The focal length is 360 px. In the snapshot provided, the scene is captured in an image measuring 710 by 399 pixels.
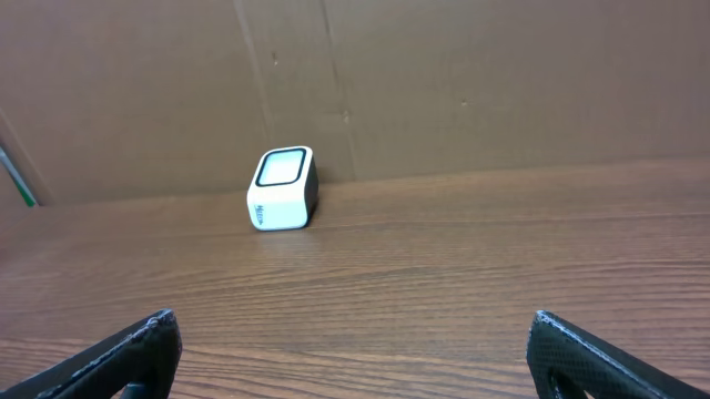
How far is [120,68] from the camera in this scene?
677mm

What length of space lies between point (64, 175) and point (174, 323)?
0.992m

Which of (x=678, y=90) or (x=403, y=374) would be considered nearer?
(x=403, y=374)

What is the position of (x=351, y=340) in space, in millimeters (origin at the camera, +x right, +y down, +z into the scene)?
(0, 130, 327)

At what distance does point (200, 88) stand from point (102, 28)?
205 mm

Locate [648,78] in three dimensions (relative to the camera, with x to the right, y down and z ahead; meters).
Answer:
(0.413, -0.166, 0.494)

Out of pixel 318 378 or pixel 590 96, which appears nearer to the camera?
pixel 318 378

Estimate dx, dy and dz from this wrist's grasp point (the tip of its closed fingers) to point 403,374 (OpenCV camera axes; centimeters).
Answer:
(4.2, 10.7, 19.3)

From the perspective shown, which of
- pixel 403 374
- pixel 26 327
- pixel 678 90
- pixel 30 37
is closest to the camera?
pixel 403 374

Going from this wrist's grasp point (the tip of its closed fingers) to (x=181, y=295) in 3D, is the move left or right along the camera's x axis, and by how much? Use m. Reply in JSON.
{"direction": "left", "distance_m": 0.206}

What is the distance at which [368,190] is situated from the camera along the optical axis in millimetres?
612

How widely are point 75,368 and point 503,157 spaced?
0.610 meters

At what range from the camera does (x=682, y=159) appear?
1.696 feet

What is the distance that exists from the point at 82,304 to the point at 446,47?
2.002ft

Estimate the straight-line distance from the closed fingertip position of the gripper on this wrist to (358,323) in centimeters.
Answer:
26.5

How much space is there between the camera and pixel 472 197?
52.4 centimetres

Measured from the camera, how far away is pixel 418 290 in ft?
1.215

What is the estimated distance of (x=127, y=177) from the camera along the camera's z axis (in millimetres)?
800

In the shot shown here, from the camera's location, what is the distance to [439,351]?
30.0 cm

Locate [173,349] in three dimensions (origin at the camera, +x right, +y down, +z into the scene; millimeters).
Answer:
(-46, 39, 92)

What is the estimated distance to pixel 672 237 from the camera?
1.224ft

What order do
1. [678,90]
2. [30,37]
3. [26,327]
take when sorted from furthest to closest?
1. [30,37]
2. [678,90]
3. [26,327]

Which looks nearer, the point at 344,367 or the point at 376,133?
the point at 344,367

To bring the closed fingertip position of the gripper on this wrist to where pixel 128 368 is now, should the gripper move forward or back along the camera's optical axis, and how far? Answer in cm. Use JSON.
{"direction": "back", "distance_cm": 2.1}

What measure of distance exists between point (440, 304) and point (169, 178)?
655 millimetres

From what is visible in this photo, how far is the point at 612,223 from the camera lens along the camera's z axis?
1.350 feet

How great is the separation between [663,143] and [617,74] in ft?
0.426
